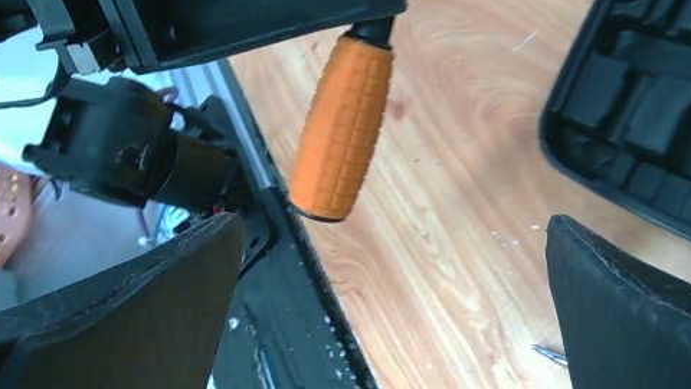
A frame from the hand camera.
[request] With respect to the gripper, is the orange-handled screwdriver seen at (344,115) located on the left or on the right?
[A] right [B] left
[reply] B
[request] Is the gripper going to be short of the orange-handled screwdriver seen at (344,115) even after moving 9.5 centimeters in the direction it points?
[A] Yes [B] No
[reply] B
